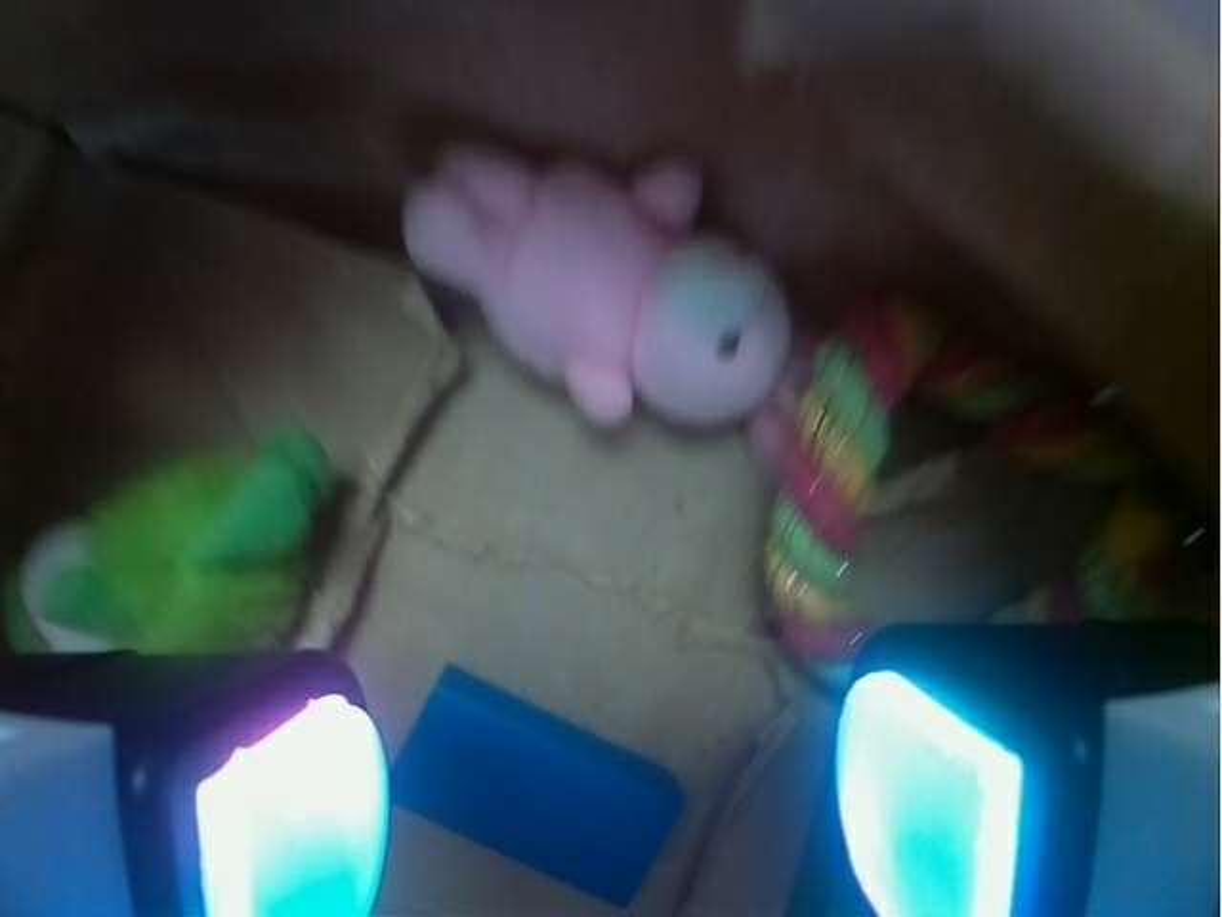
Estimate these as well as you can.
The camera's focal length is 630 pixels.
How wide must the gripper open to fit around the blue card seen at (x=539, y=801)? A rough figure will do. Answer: ~3 cm
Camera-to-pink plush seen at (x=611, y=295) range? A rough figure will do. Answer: ~12 cm
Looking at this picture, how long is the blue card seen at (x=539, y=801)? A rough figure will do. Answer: ~6 cm
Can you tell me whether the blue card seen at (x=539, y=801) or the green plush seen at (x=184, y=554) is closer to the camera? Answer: the green plush
